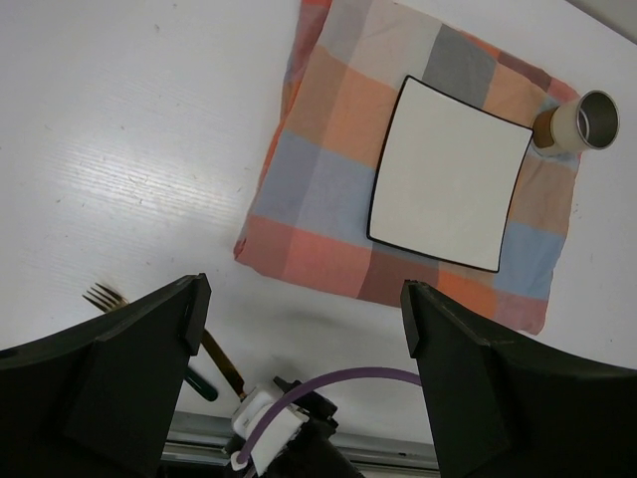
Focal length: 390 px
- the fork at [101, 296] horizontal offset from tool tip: 9.2 inches left.
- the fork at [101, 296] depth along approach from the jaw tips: 5.5 inches.
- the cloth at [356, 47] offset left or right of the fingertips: 1.9 inches right.
